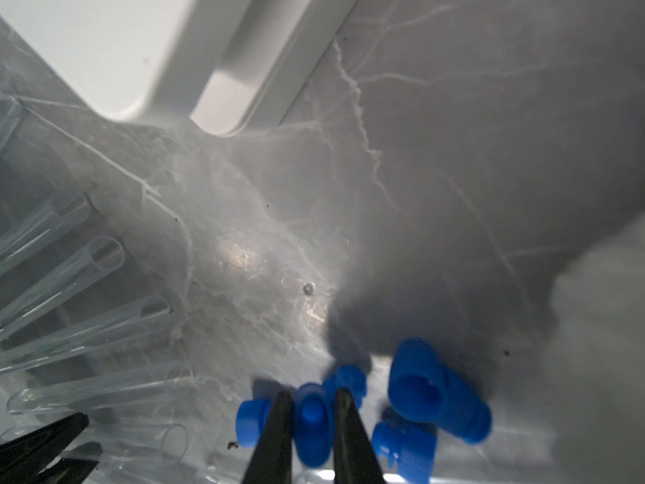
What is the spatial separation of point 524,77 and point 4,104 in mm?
207

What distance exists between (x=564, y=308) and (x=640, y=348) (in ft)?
0.064

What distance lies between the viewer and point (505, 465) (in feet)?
0.347

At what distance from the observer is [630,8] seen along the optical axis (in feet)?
0.230

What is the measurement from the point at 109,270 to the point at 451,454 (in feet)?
0.518

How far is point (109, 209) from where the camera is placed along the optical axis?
0.129 meters

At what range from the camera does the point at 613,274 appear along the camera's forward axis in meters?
0.084

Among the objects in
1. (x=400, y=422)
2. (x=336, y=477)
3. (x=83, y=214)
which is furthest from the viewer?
(x=83, y=214)

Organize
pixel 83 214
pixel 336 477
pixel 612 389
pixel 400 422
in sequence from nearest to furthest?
pixel 336 477
pixel 612 389
pixel 400 422
pixel 83 214

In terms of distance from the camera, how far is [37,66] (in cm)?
12.1

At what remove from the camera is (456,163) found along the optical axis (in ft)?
0.285

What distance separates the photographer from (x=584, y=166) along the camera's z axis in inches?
3.13

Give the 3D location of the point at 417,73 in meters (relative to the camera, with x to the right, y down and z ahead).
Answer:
(0.026, -0.043, 0.084)

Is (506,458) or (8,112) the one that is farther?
(8,112)

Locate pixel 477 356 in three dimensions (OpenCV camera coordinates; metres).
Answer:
(0.048, 0.033, 0.099)

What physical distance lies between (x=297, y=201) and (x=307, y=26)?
0.155 feet

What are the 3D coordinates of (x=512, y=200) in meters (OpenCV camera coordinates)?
(0.051, -0.011, 0.086)

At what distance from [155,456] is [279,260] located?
137 mm

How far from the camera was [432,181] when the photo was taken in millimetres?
90

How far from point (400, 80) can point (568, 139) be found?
0.044m

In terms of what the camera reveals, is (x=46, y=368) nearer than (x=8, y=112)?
No

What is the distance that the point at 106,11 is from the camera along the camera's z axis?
46 millimetres
